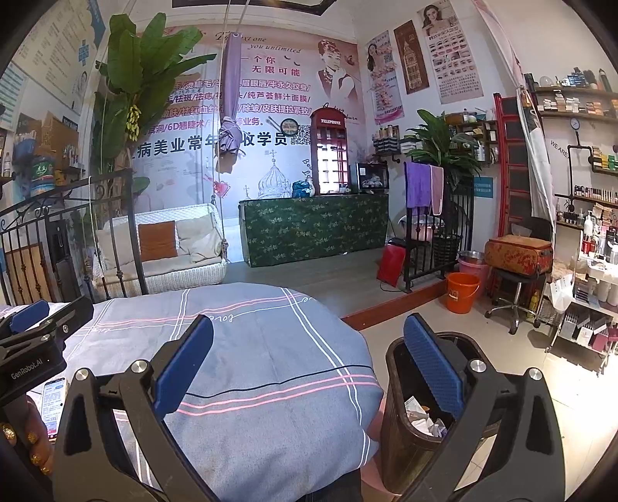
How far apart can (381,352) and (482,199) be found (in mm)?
1748

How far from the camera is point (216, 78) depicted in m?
2.210

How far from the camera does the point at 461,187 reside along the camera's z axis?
1.874 meters

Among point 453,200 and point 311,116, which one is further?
point 311,116

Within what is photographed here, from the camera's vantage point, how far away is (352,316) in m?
1.462

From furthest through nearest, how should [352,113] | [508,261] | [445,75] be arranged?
[352,113], [445,75], [508,261]

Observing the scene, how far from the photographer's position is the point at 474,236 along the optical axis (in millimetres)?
1972

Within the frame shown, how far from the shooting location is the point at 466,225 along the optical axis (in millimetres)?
2018

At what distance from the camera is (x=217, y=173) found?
2.534 metres

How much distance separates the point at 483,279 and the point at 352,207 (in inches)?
68.05

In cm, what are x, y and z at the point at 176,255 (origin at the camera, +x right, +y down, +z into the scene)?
(-111.7, 3.9, 176.5)

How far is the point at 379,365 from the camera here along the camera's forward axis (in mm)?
1136

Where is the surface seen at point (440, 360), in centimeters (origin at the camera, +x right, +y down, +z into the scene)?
(4.9, 4.2, 7.5)

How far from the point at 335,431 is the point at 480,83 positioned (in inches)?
107.79

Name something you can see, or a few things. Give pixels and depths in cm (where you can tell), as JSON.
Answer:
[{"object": "dark trash bin", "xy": [402, 444], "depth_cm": 25.9}, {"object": "phone", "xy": [54, 402]}]

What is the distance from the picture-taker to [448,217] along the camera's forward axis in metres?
1.909

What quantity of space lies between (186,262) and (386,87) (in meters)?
3.202

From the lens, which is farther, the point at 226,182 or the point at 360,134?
the point at 360,134
